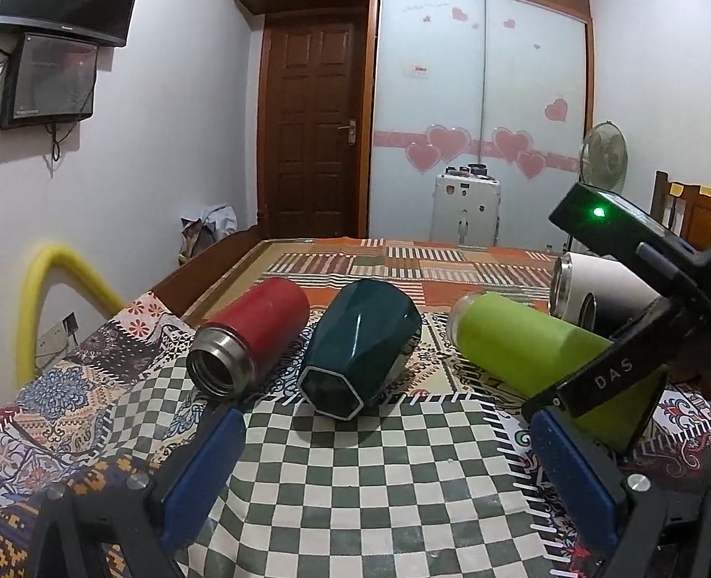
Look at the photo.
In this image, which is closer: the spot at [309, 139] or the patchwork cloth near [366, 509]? The patchwork cloth near [366, 509].
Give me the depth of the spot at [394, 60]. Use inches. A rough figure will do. About 71 in.
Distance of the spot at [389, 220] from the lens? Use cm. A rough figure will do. About 219 cm.
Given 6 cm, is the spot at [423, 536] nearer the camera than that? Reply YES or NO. NO.
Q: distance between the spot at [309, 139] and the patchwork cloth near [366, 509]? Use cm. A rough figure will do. About 280 cm.
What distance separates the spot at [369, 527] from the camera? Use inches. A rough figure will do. About 5 in.
